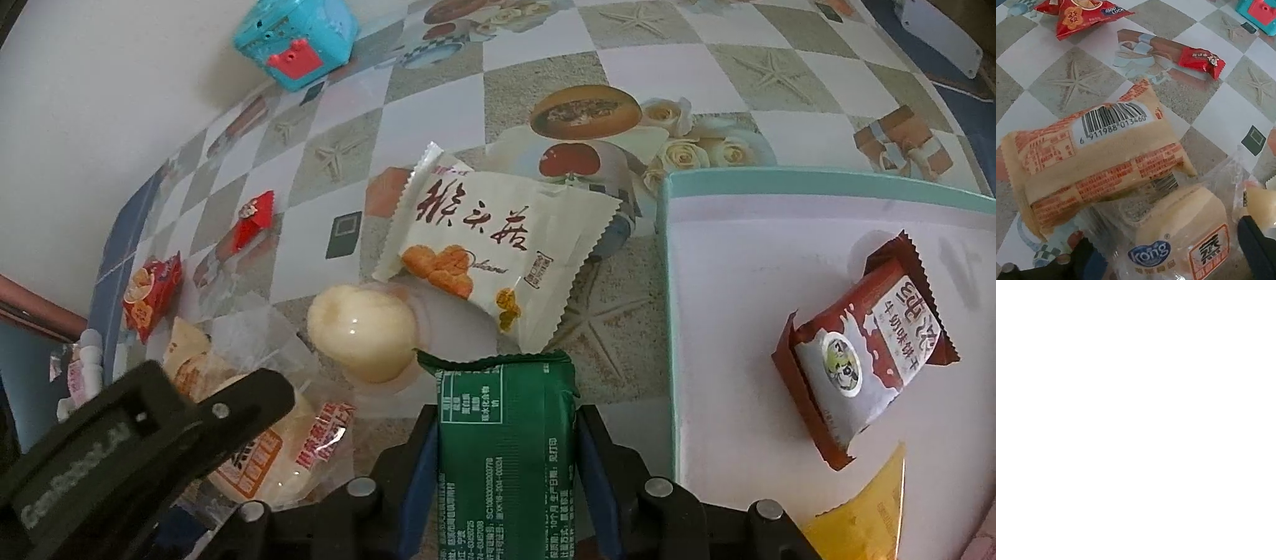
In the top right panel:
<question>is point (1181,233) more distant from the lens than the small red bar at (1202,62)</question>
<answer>Nope</answer>
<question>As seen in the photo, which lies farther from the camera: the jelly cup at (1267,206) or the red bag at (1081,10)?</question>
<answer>red bag</answer>
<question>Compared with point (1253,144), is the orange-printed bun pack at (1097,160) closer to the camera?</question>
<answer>Yep</answer>
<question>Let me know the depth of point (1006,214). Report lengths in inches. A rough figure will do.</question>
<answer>5</answer>
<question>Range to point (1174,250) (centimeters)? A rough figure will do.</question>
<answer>8</answer>
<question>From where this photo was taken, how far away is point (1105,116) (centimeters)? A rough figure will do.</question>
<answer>10</answer>
